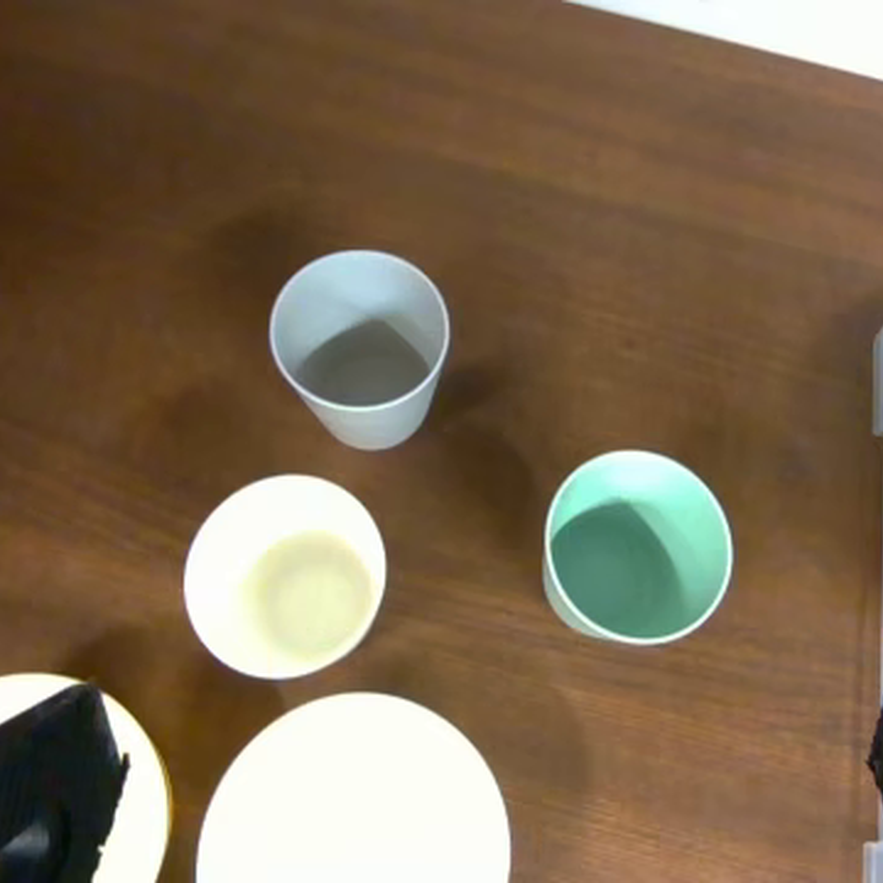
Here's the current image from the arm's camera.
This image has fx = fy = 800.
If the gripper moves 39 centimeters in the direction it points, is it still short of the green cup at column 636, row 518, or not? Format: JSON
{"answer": false}
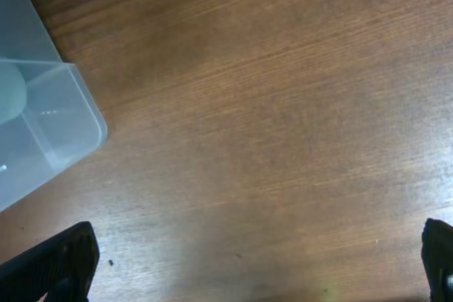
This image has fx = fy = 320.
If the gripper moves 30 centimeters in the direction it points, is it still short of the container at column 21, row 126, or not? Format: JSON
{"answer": false}
